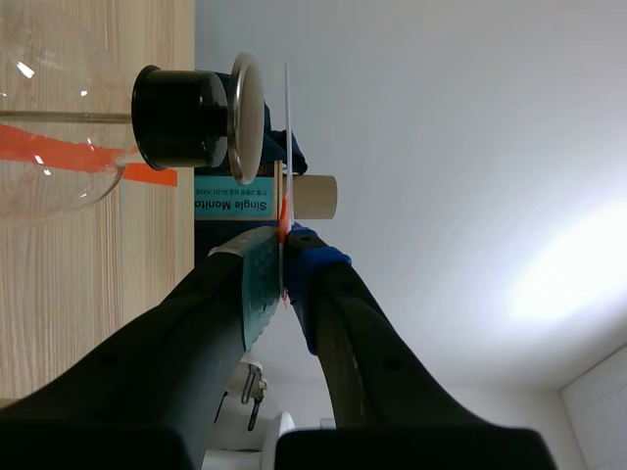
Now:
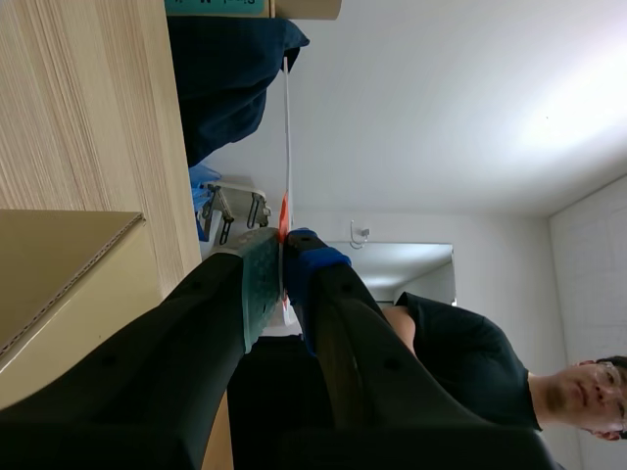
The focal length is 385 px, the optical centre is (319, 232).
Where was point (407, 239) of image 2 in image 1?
hidden
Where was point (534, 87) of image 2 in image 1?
[513, 264]
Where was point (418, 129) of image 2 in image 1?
[412, 302]
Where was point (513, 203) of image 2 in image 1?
[519, 374]
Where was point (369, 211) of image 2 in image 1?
hidden
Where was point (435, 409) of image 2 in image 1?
on the gripper
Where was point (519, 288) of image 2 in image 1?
out of view
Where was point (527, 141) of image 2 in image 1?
[518, 312]
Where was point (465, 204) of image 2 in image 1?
[469, 376]
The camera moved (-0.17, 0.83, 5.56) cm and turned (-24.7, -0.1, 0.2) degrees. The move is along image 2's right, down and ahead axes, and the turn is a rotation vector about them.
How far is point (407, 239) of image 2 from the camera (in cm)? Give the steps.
In image 1: hidden, so can't triangulate
Depth by eye ≈ 262.6 cm
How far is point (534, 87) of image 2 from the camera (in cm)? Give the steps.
In image 1: (513, 264)
Lens distortion: small
With the camera's turn undone = (513, 264) rotated by (24.7, 0.1, -0.2) degrees = (525, 91)
Parallax in x = 525 − 534 = -9 px, too small to triangulate
Depth by eye ≈ 131.0 cm
